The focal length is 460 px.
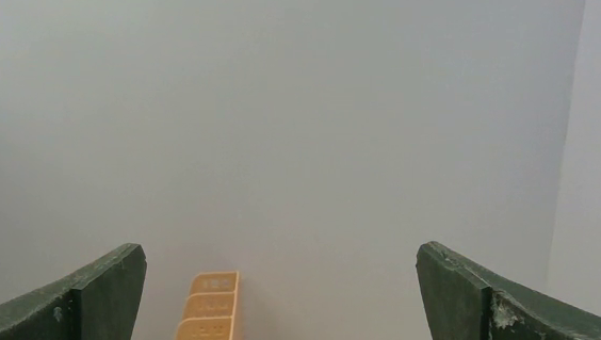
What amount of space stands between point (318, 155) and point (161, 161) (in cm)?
28.5

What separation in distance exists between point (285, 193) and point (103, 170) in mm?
347

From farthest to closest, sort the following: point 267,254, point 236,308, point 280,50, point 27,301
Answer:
1. point 267,254
2. point 280,50
3. point 236,308
4. point 27,301

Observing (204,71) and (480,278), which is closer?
(480,278)

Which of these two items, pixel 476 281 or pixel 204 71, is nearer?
pixel 476 281

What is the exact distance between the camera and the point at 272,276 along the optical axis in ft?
2.786

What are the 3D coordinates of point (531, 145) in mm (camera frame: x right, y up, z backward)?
(356, 37, -724)

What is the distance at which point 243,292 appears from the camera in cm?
86.6

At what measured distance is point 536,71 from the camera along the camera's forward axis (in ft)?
2.291

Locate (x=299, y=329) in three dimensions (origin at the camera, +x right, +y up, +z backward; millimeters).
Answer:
(-1, -307, -866)

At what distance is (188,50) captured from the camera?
30.40 inches

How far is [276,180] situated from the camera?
0.802 m

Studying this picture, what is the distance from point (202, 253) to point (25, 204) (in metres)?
0.382

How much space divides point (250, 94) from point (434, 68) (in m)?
0.293

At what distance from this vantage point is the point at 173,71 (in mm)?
785

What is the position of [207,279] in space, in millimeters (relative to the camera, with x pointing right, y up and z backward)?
(-173, -203, -836)

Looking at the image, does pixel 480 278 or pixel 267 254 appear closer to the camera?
pixel 480 278

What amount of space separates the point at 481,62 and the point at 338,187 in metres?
0.291

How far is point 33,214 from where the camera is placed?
2.961ft

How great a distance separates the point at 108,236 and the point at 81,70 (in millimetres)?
314

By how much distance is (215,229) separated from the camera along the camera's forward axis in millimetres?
844

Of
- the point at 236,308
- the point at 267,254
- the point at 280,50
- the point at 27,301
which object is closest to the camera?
the point at 27,301

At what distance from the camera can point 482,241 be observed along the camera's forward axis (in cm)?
77.2
